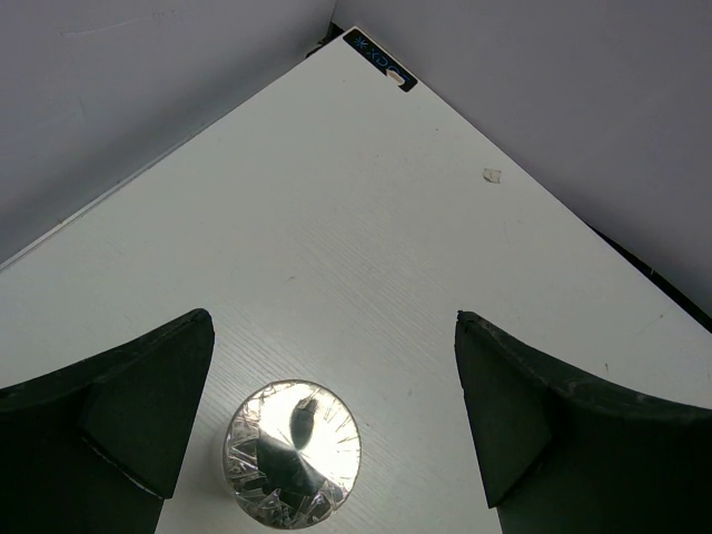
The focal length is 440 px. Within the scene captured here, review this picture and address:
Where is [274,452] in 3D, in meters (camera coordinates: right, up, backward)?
(-0.035, -0.086, -0.206)

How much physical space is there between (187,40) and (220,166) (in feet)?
0.369

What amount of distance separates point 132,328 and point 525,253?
0.431m

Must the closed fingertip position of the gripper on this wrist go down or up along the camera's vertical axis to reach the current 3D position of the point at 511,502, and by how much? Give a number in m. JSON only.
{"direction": "down", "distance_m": 0.036}

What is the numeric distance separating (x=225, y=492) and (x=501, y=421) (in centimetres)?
28.8

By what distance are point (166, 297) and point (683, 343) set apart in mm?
625

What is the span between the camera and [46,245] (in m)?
0.350

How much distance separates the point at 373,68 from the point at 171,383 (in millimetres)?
538

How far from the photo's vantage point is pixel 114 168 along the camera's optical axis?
411 millimetres

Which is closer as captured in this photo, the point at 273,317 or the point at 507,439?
the point at 507,439

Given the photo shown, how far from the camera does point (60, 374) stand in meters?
0.089

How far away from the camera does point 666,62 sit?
44.2 cm

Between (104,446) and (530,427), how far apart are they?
84 millimetres

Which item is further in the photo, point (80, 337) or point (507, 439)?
point (80, 337)

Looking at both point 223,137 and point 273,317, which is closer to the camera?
point 273,317

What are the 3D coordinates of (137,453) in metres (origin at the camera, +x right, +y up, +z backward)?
(-0.047, -0.041, -0.097)

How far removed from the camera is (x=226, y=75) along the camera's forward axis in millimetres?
472

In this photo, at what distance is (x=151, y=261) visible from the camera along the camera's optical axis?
1.225 ft

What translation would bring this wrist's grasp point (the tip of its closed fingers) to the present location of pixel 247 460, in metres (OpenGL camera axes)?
(-0.041, -0.071, -0.052)

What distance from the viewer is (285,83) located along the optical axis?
1.640ft

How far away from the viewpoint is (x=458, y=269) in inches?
18.99

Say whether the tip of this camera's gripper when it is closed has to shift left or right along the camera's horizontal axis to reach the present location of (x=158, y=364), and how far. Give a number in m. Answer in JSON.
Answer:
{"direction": "left", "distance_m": 0.041}

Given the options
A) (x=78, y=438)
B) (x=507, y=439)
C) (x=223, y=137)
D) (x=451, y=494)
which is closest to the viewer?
(x=78, y=438)

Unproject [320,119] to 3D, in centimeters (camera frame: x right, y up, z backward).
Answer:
(-3.0, 17.3, -49.8)

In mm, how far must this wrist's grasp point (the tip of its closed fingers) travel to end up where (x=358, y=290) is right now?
282

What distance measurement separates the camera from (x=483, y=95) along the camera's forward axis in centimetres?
56.2

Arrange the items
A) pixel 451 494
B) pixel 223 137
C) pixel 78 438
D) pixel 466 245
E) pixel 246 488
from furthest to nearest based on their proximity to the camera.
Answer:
pixel 466 245
pixel 223 137
pixel 451 494
pixel 246 488
pixel 78 438
